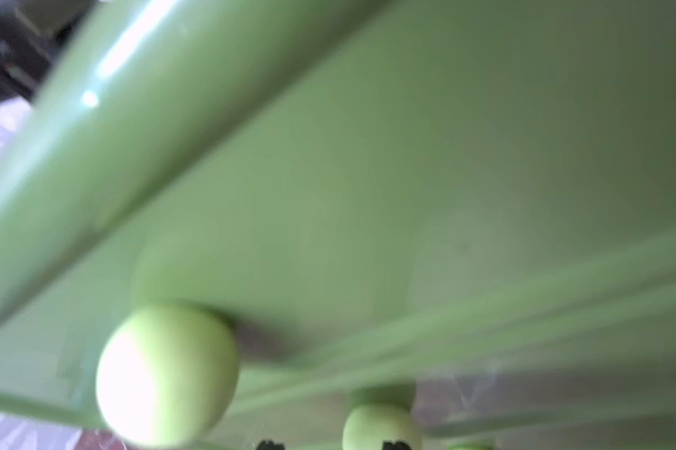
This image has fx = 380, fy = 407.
Before I do anything, I need to know how wide the round pale-green knob seen at [147, 416] is.
Options: 1 centimeter | 2 centimeters
2 centimeters
